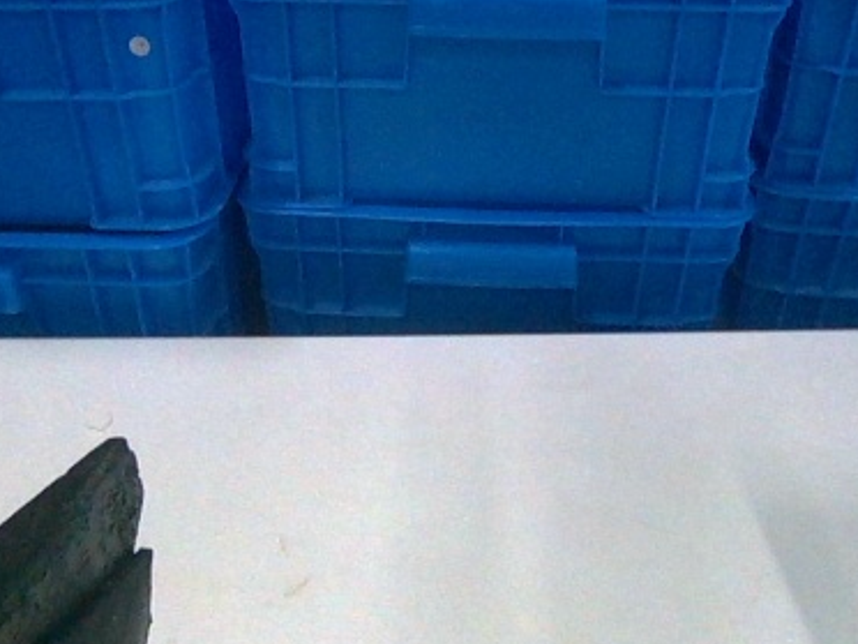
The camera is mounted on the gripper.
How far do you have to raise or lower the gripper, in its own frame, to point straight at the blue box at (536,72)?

Down by 11.3 centimeters

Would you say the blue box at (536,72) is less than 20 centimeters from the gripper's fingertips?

Nope

